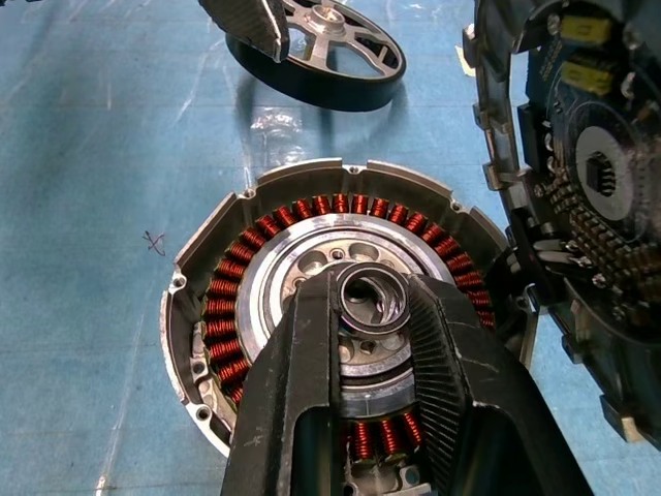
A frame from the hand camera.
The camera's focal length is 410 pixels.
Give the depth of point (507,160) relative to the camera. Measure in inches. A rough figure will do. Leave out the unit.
4
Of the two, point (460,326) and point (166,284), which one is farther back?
point (166,284)
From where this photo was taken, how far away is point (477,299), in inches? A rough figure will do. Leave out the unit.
4
